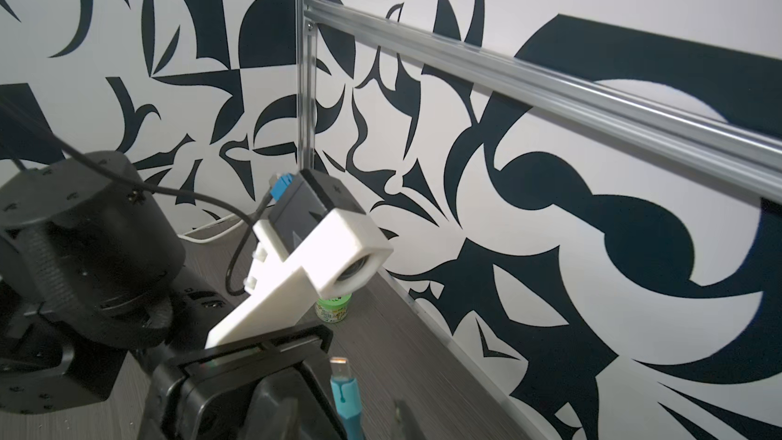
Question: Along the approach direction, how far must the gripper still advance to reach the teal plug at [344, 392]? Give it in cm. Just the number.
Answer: 1.7

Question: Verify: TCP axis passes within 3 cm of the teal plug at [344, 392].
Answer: yes

